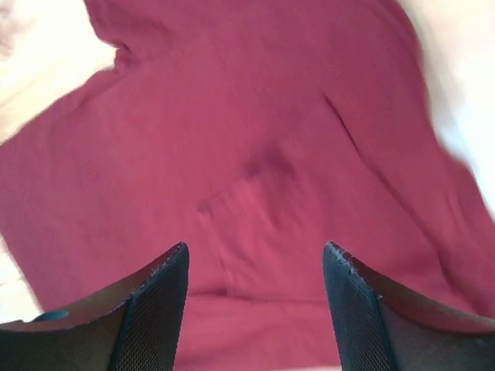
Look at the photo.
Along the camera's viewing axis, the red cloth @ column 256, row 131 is 311 mm out.
